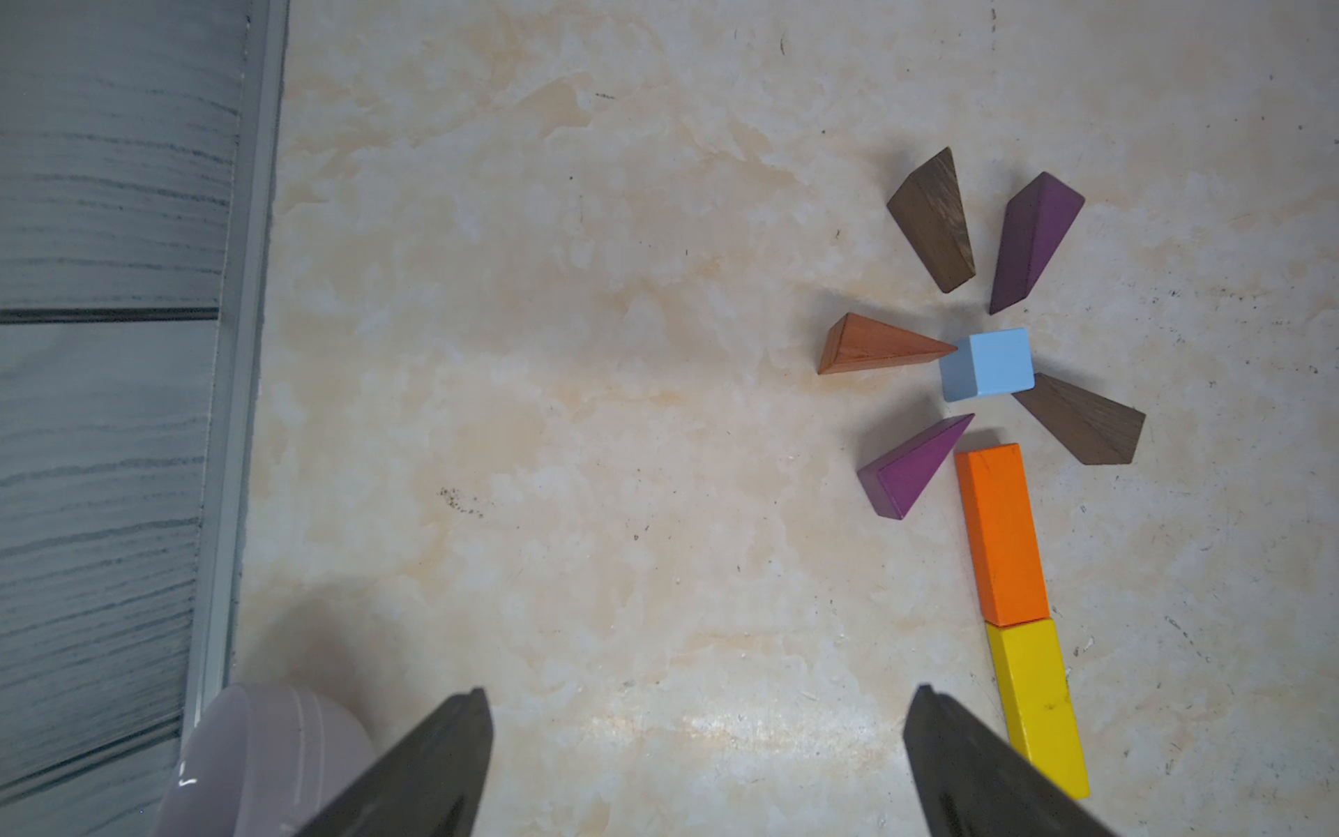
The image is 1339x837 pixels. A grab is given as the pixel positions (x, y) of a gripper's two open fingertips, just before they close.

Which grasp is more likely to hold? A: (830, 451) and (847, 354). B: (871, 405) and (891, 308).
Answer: B

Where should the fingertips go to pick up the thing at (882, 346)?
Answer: [[868, 408], [884, 304]]

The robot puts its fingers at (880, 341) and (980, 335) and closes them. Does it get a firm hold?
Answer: No

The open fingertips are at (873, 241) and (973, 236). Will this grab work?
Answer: Yes

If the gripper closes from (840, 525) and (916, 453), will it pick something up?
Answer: No

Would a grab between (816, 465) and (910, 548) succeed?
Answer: No

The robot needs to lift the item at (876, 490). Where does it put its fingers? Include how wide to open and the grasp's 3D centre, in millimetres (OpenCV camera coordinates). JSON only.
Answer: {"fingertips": [[875, 429], [935, 481]], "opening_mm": 42, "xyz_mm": [119, 6, 255]}

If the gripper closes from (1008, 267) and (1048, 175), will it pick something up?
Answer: No

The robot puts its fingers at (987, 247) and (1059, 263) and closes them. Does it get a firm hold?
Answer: Yes

